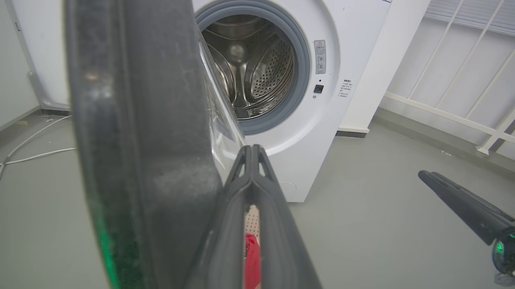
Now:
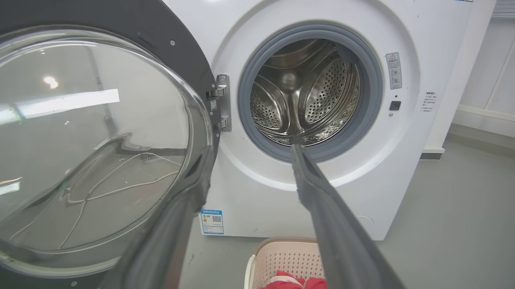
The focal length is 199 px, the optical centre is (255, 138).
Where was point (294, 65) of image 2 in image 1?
[242, 37]
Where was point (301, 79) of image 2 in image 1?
[248, 52]
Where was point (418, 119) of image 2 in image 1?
[335, 103]
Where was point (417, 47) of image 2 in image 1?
[339, 38]
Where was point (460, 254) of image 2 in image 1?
[361, 214]
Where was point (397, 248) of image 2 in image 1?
[314, 208]
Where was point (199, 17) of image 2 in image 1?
out of view
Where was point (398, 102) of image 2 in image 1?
[321, 86]
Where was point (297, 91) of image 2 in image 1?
[244, 65]
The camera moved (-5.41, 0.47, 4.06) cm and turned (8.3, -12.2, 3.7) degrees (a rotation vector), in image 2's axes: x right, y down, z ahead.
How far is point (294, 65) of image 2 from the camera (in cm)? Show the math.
In image 1: (242, 37)
Lens distortion: small
With the camera's turn undone = (242, 37) rotated by (-8.3, 12.2, -3.7) degrees = (279, 70)
Parallax in x = 279 − 294 = -15 px
Pixels from centre = 279 − 255 = 24 px
Depth = (focal length × move right − pixels from centre × move ahead) / parallax = (199 × (-5.41) − 24 × 4.06) / (-15) = (-1076.59 − 97.44) / (-15) = -1174.03 / (-15) = 78.3 cm
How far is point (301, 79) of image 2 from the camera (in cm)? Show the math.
In image 1: (248, 52)
Lens distortion: small
With the camera's turn undone = (248, 52) rotated by (-8.3, 12.2, -3.7) degrees = (286, 83)
Parallax in x = 286 − 301 = -15 px
Pixels from centre = 286 − 255 = 31 px
Depth = (focal length × move right − pixels from centre × move ahead) / parallax = (199 × (-5.41) − 31 × 4.06) / (-15) = (-1076.59 − 125.86) / (-15) = -1202.45 / (-15) = 80.2 cm
